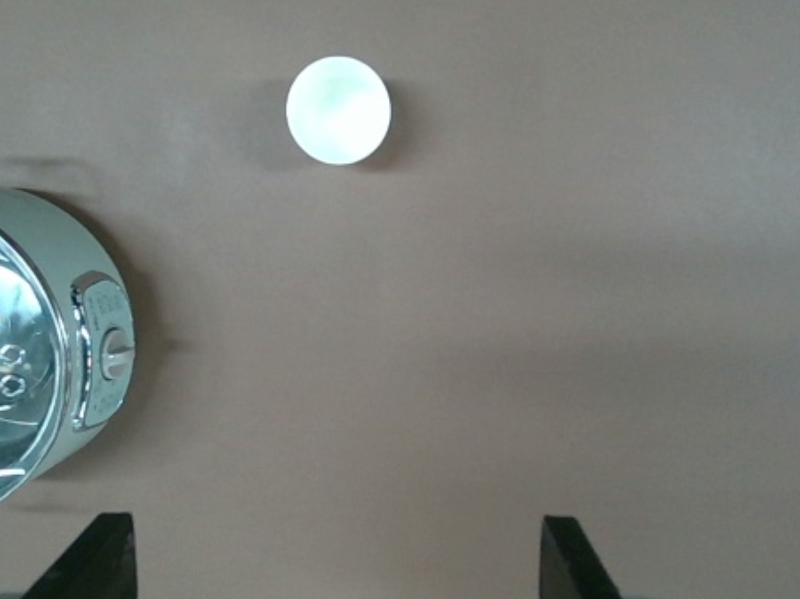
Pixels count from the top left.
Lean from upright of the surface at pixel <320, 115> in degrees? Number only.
72

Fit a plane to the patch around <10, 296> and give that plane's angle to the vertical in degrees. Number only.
77

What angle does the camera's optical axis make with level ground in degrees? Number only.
82

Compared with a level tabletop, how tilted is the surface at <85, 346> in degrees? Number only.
73

